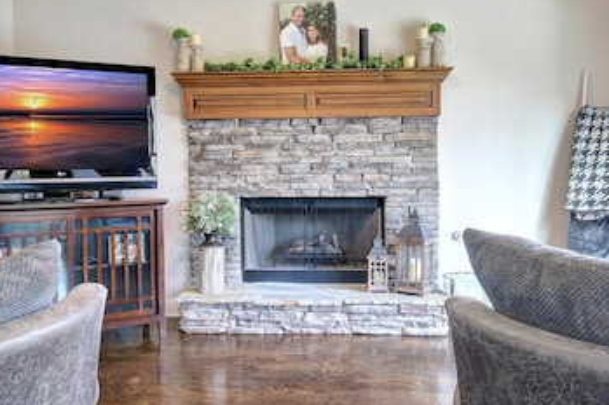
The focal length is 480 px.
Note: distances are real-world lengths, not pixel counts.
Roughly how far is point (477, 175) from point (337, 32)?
147cm

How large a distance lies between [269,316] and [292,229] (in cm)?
74

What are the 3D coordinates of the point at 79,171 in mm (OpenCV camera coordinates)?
(-1476, -205, 3060)

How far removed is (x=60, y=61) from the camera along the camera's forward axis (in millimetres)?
2936

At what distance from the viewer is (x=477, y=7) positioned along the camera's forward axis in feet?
11.2

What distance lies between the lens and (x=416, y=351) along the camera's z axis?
296 cm

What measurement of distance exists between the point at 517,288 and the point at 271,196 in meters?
2.47

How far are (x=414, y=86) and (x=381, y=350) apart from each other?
1769 mm

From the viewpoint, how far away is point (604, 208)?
10.8 ft

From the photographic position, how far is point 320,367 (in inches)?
108

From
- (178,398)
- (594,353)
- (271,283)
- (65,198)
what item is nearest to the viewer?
(594,353)

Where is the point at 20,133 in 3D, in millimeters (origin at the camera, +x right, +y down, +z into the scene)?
(-1763, -431, 2866)

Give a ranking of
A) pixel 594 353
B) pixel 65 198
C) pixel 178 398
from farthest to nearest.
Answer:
pixel 65 198 → pixel 178 398 → pixel 594 353

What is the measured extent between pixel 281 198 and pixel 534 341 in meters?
2.61

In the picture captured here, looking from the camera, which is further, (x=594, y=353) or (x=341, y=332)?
(x=341, y=332)

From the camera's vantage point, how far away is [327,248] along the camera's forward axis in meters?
3.71

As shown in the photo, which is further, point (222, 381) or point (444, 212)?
point (444, 212)

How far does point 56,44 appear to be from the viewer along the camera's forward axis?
3465 mm

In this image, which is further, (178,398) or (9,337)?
(178,398)

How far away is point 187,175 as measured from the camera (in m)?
3.55

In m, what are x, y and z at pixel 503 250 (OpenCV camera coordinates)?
(0.53, 0.12, 1.29)

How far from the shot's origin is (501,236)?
4.42ft

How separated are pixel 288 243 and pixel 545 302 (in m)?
2.66
